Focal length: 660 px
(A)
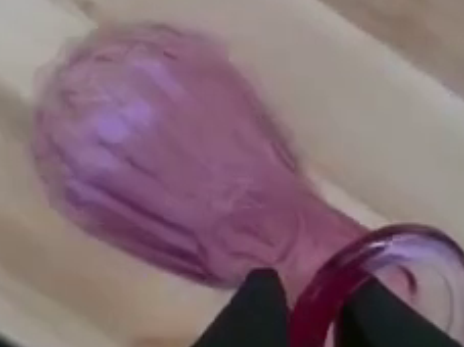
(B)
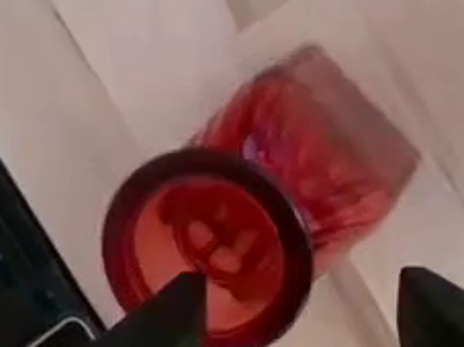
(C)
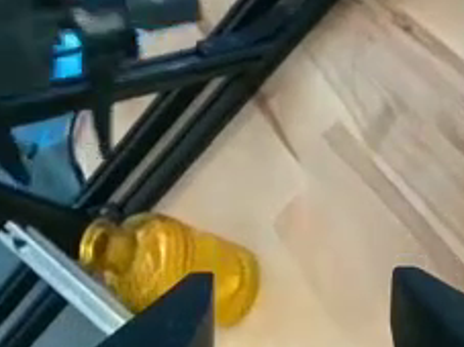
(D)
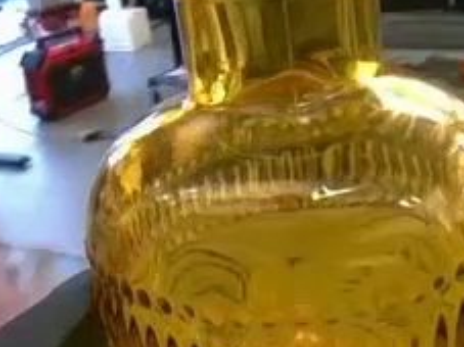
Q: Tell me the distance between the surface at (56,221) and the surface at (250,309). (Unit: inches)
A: Approx. 107.9 inches.
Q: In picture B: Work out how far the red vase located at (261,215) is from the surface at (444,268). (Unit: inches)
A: Approx. 4.7 inches.
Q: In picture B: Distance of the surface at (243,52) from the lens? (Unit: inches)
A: Approx. 8.4 inches.
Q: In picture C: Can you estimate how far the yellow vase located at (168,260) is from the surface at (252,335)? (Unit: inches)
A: Approx. 3.7 inches.
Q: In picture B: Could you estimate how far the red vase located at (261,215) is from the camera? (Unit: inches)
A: Approx. 4.4 inches.
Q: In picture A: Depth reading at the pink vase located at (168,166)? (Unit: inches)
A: Approx. 8.6 inches.
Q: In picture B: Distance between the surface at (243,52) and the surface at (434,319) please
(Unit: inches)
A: Approx. 5.6 inches.
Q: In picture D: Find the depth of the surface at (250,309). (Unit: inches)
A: Approx. 2.8 inches.
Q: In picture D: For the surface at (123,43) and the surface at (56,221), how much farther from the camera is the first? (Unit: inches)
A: Approx. 82.0 inches.
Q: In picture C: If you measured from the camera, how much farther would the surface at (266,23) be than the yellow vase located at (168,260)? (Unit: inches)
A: Approx. 4.1 inches.
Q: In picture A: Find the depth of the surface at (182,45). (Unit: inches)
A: Approx. 9.3 inches.
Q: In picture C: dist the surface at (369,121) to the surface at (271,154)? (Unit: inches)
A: Approx. 3.4 inches.
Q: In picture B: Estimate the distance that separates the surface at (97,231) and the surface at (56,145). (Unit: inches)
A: Approx. 1.3 inches.
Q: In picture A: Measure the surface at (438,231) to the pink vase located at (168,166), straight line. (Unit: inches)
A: Approx. 4.3 inches.
